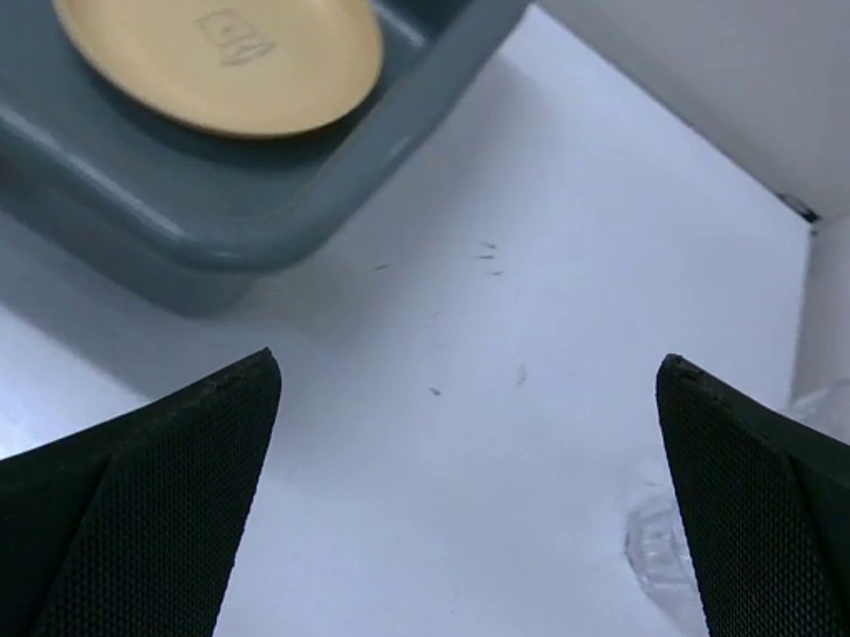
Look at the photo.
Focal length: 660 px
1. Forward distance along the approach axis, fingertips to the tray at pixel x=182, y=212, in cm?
9.1 cm
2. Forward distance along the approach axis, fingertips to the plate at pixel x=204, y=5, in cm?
33.1 cm
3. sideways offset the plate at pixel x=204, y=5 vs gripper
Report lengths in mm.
left by 185 mm
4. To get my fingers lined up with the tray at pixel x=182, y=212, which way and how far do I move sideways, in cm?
left by 10.7 cm
